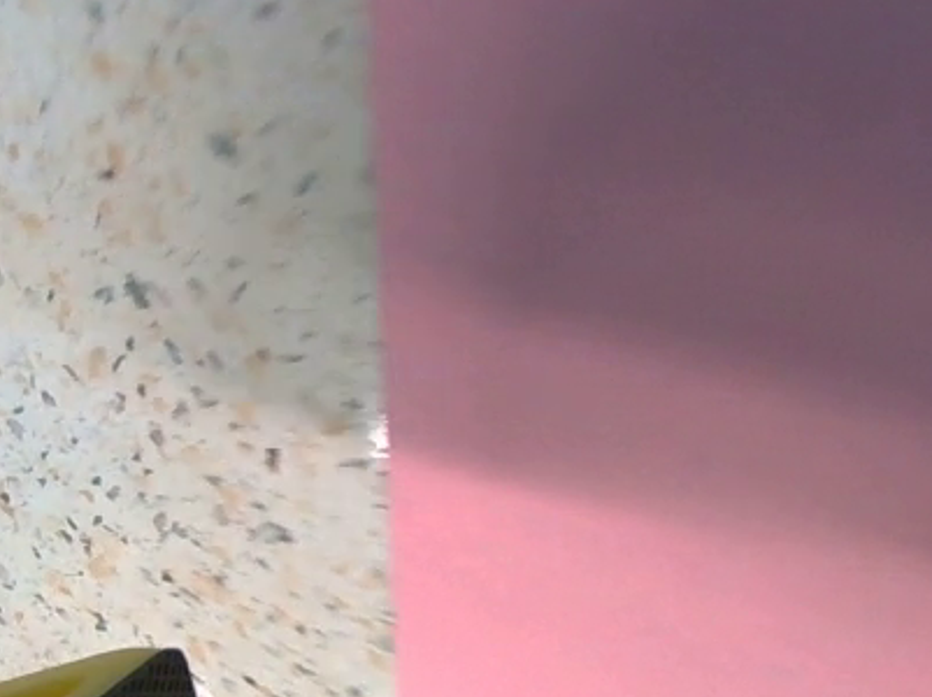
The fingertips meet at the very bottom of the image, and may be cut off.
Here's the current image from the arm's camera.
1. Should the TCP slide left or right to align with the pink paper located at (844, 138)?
right
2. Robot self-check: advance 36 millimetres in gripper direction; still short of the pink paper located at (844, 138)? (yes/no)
no
